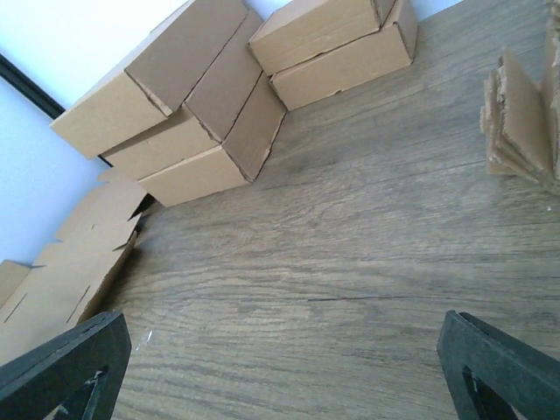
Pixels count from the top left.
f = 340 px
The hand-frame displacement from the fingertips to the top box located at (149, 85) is 5 inches to the left, 2 inches up and 11 inches forward.
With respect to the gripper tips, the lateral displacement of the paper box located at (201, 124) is 4 inches to the left.
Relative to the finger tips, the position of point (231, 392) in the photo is lower.
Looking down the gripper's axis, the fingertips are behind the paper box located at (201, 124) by 12 inches.
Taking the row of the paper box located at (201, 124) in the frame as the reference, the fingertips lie below it.
